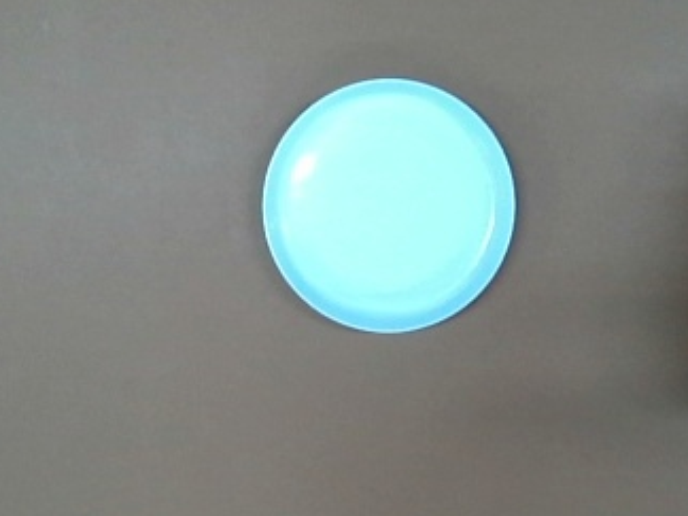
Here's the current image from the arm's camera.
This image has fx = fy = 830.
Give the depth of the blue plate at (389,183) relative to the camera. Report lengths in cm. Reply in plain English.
Estimated at 61.1 centimeters.
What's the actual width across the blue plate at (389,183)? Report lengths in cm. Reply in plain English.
Somewhere near 18.5 centimeters.
